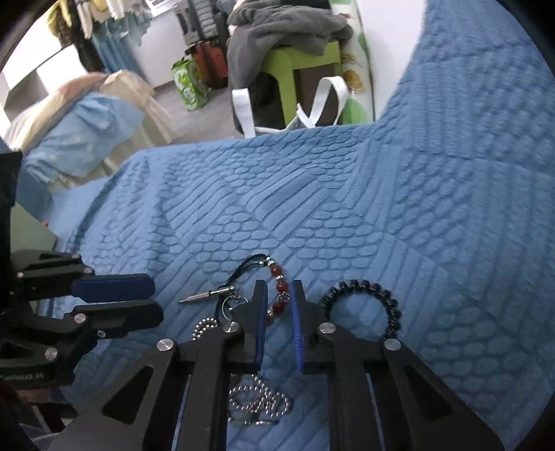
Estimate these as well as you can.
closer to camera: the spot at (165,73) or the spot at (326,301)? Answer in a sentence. Depth-wise, of the spot at (165,73) and the spot at (326,301), the nearer is the spot at (326,301).
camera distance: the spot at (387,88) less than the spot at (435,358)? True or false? false
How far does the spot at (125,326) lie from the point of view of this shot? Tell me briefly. The depth of the spot at (125,326) is 8.1 centimetres.
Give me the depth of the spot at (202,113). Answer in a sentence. In camera coordinates, the spot at (202,113) has a depth of 113.4 centimetres.
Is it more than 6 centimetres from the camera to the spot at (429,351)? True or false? true
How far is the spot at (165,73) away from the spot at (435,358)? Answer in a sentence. From the spot at (165,73) to the spot at (435,358) it is 265.3 centimetres.
